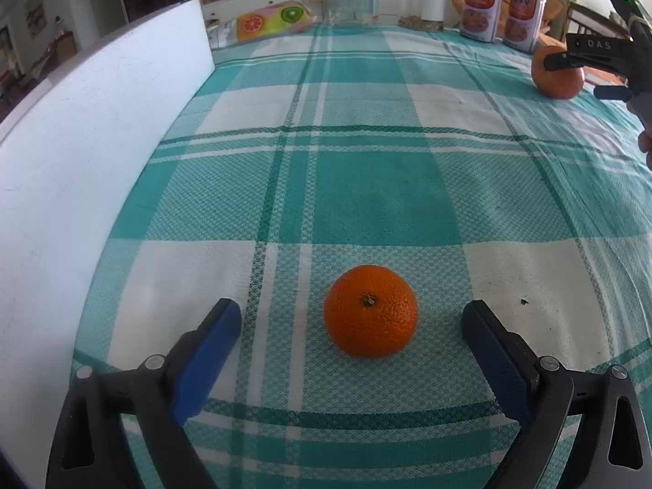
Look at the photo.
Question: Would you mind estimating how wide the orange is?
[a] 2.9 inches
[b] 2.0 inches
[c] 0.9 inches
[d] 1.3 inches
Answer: [d]

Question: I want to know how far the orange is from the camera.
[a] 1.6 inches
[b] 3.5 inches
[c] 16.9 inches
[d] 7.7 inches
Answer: [b]

